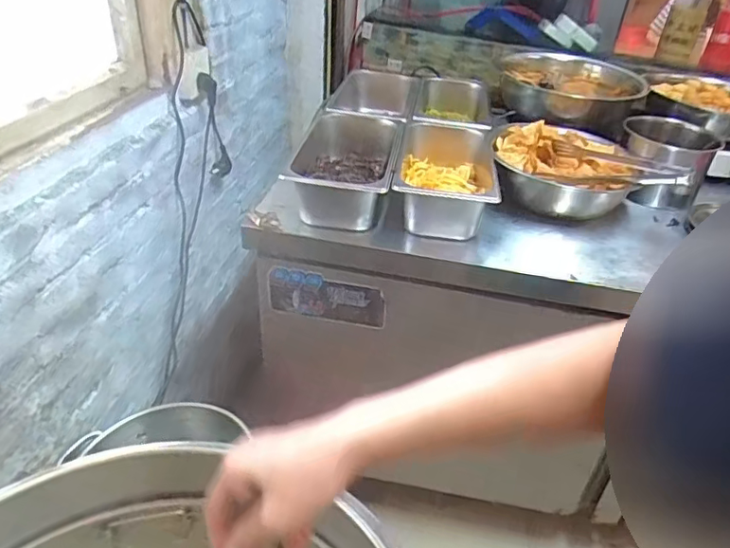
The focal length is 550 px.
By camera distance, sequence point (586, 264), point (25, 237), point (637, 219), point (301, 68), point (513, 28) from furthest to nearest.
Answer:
point (301, 68)
point (513, 28)
point (637, 219)
point (586, 264)
point (25, 237)

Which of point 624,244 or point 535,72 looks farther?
point 535,72

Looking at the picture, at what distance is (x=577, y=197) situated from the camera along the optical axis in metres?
0.95

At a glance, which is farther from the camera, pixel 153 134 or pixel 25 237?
pixel 153 134

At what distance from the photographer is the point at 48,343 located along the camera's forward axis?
0.83 metres

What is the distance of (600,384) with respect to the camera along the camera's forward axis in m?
0.34

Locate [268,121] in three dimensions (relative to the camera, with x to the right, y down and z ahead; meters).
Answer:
(-0.244, -0.389, 1.439)

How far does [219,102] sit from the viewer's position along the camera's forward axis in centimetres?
116.2

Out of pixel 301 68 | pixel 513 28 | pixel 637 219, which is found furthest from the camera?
pixel 301 68

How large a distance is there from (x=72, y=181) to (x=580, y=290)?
0.78m

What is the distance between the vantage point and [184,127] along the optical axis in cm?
107.1

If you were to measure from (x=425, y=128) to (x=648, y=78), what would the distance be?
2.166 ft

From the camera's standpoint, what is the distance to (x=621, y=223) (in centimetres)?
100.0

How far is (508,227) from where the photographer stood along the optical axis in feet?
3.19

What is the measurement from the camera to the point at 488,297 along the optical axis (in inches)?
36.01

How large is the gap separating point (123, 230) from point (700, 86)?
51.65 inches

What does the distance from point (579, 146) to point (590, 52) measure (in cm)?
46.7

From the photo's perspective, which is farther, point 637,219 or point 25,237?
point 637,219

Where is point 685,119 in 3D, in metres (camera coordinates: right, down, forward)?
(0.694, -0.334, 1.140)

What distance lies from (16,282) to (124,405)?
365 millimetres

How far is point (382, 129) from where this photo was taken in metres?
1.08

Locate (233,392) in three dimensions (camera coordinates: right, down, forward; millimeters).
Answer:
(-329, 301, 1430)

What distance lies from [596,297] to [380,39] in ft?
2.89
